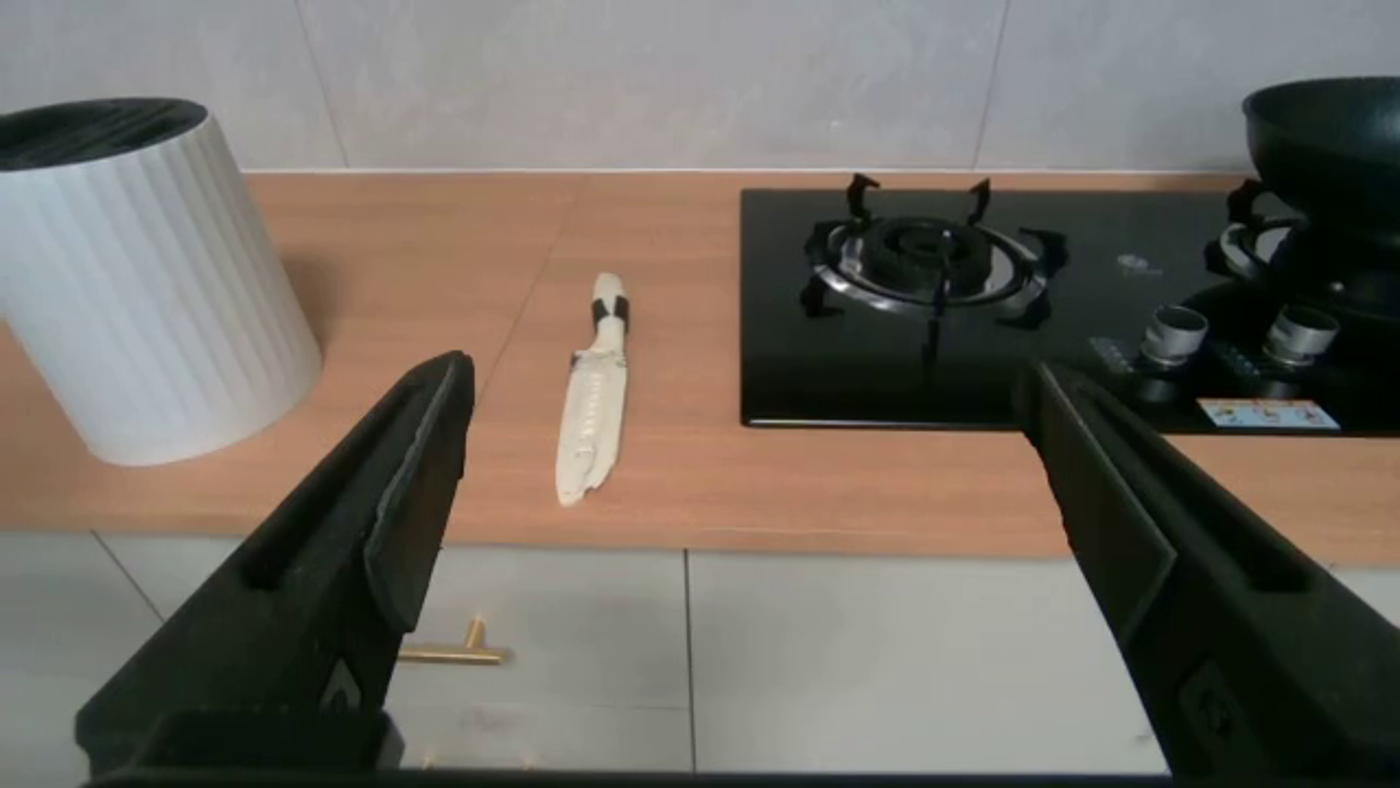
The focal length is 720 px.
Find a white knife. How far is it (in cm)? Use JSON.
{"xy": [591, 434], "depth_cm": 46.9}
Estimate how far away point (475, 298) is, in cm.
63.1
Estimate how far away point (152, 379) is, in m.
0.438
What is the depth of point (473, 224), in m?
0.752
